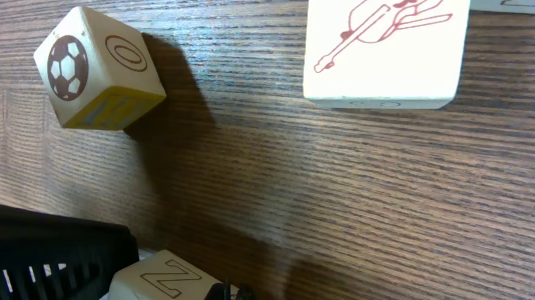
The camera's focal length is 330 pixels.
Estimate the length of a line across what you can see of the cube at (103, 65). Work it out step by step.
Physical size ~ 3.9 cm
Endpoints: (46, 89), (145, 48)
Apparent size = sqrt((145 - 46)**2 + (89 - 48)**2) = 107 px
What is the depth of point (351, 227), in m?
0.102
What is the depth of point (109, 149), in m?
0.146
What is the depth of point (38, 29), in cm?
15.9
